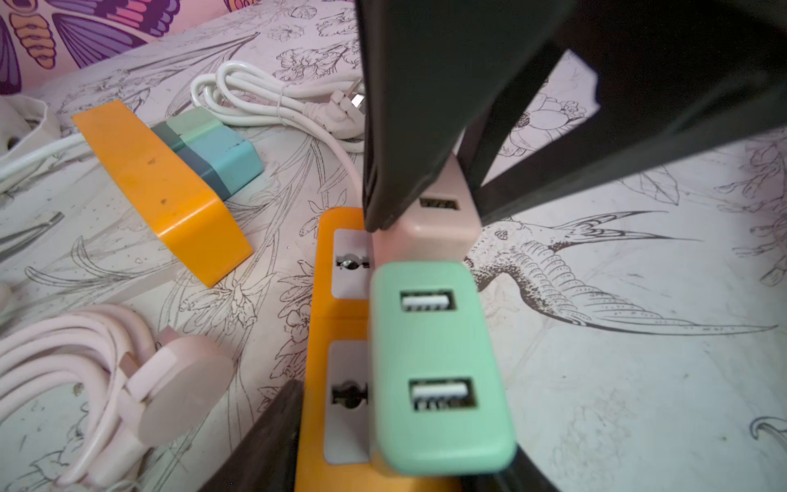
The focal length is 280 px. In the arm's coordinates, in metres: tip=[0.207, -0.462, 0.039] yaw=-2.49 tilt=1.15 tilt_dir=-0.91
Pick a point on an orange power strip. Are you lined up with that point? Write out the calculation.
Orange power strip: pixel (314, 341)
Spot straight below the gripper: (383, 413)
Gap right in the picture ≈ -0.020 m
Gap up in the picture ≈ 0.012 m
Picture right, in the arm's axes = (cos(yaw), sin(yaw)) = (cos(-2.49), sin(-2.49)) = (-0.795, -0.606)
Picture up, in the arm's axes = (-sin(yaw), cos(yaw)) = (0.606, -0.795)
Move = gap right × picture right + gap up × picture up = -0.020 × (-0.795, -0.606) + 0.012 × (0.606, -0.795) = (0.023, 0.003) m
Target = tip + move = (0.207, -0.462) + (0.023, 0.003) = (0.230, -0.459) m
Length of the move = √(0.023² + 0.003²) = 0.023 m
Lined up (within 0.02 m)? 0.023 ≥ 0.02, so no
